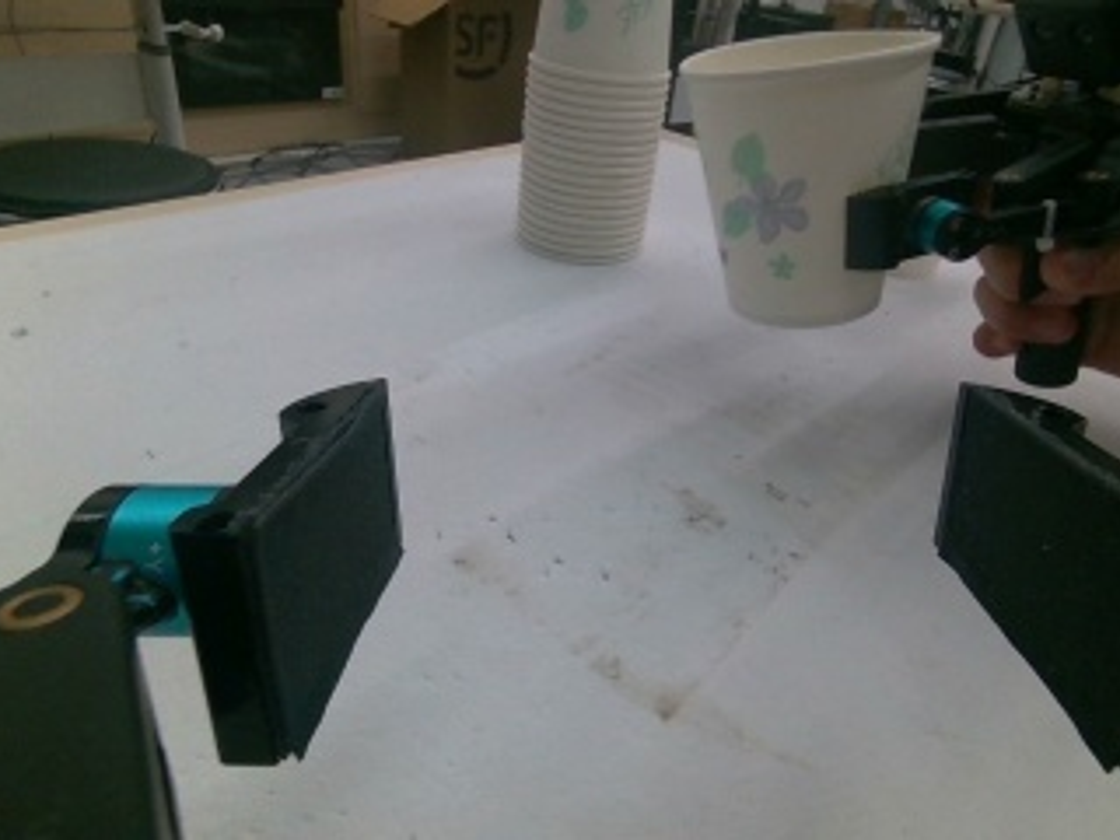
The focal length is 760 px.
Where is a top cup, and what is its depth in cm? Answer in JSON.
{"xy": [600, 36], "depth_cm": 34.9}
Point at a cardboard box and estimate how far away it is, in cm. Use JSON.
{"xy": [463, 36], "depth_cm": 243.2}
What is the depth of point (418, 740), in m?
0.167
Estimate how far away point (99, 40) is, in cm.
185.5
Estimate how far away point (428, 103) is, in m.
2.616
